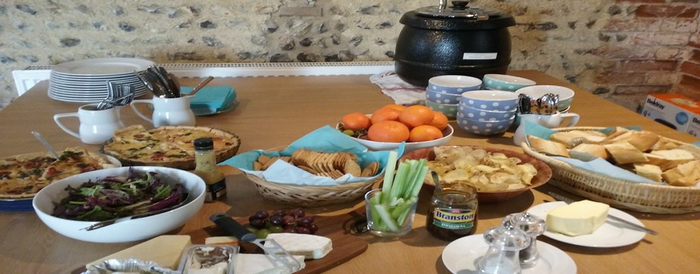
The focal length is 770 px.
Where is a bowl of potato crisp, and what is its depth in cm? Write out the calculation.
Location: (484, 169)
Endpoints: (401, 158), (548, 180)
Size in the image = √((548 − 401)² + (180 − 158)²) = 149 px
True size ≈ 26.6 cm
Distance = focal length × true size ÷ size in the image = 770 × 26.6 ÷ 149 = 137.5 cm
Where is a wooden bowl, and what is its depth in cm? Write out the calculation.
Location: (492, 195)
Endpoints: (402, 158), (549, 180)
Size in the image = √((549 − 402)² + (180 − 158)²) = 149 px
True size ≈ 26.5 cm
Distance = focal length × true size ÷ size in the image = 770 × 26.5 ÷ 149 = 136.9 cm
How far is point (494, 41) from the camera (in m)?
2.02
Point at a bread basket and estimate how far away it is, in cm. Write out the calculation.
Location: (311, 192)
Endpoints: (246, 177), (378, 183)
Size in the image = √((378 − 246)² + (183 − 177)²) = 132 px
True size ≈ 22.4 cm
Distance = focal length × true size ÷ size in the image = 770 × 22.4 ÷ 132 = 130.7 cm
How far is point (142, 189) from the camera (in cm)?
127.1
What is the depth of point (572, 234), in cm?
123.0
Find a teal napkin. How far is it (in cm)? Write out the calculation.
Location: (317, 144)
Endpoints: (219, 164), (403, 150)
Size in the image = √((403 − 219)² + (164 − 150)²) = 185 px
True size ≈ 33.4 cm
Distance = focal length × true size ÷ size in the image = 770 × 33.4 ÷ 185 = 139.0 cm
